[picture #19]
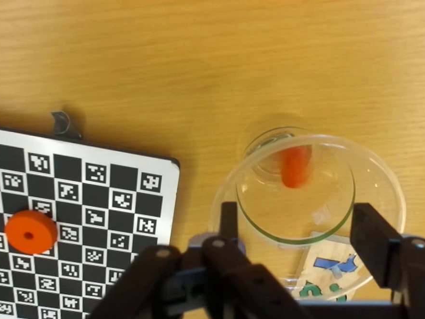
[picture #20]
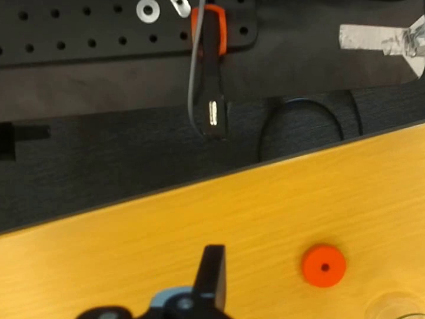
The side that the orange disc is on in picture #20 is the right.
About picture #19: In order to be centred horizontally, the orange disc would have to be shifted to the right.
